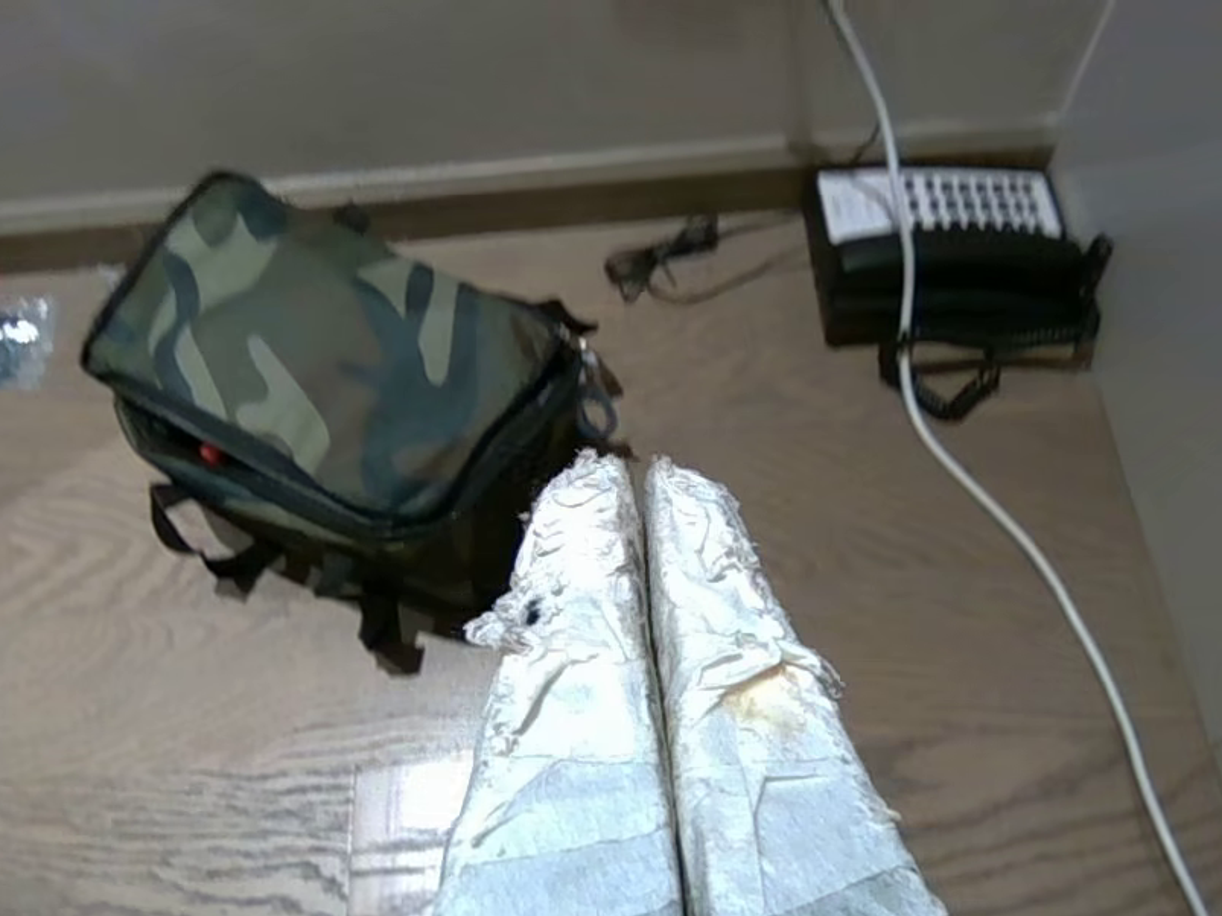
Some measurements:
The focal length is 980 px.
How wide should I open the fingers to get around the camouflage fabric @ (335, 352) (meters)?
About 0.167 metres

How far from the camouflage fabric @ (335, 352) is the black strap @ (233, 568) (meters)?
About 0.226 metres

